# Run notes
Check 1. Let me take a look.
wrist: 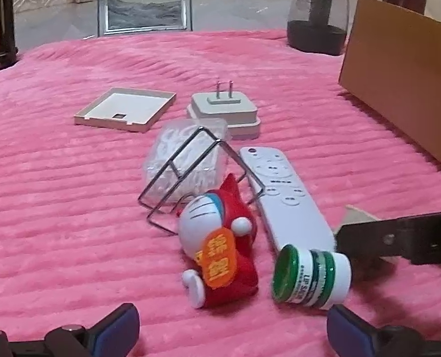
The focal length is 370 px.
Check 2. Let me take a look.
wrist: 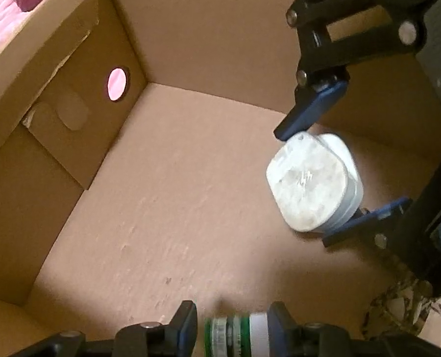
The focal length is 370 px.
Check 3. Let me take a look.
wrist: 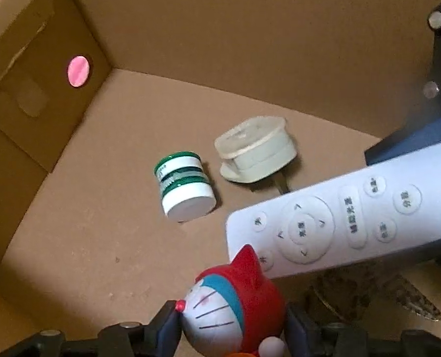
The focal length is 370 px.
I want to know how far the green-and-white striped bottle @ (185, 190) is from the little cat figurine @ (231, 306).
8.8cm.
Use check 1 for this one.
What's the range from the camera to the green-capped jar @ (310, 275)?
16.9cm.
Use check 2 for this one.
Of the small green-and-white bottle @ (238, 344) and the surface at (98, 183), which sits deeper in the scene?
The surface at (98, 183).
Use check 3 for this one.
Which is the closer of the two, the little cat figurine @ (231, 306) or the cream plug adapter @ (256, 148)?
The little cat figurine.
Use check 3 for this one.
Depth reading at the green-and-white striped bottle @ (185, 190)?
20.2cm.
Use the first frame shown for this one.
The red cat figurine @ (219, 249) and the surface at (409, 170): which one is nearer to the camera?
The red cat figurine @ (219, 249).
